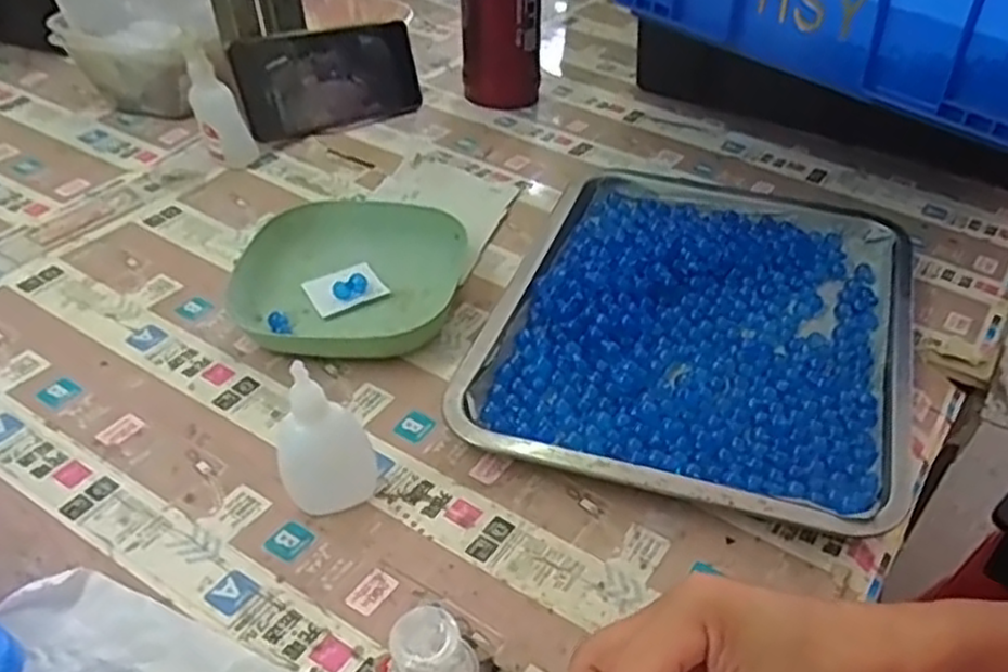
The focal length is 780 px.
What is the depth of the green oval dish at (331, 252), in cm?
53.2
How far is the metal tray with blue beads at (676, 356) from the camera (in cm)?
52.9
